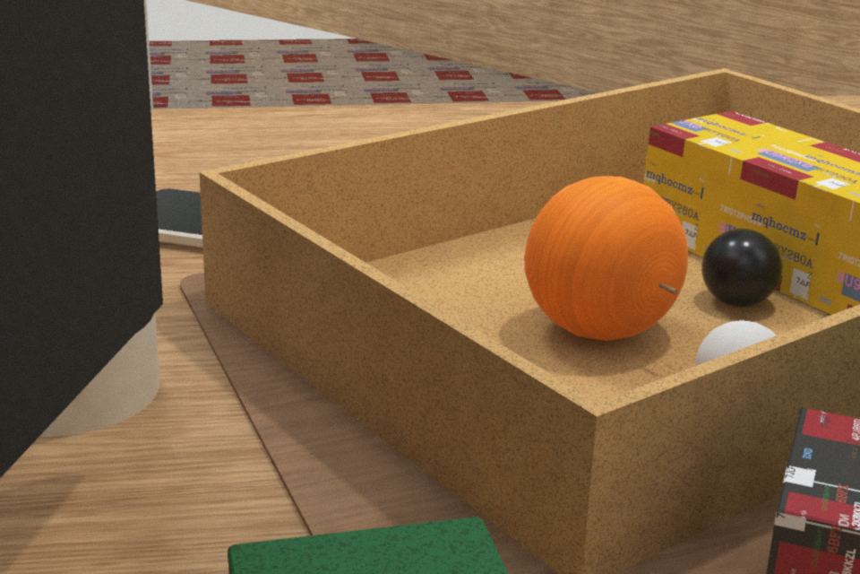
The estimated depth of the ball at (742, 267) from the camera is 0.688 m.
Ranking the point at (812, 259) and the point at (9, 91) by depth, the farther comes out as the point at (812, 259).
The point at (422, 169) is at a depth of 0.755 m.
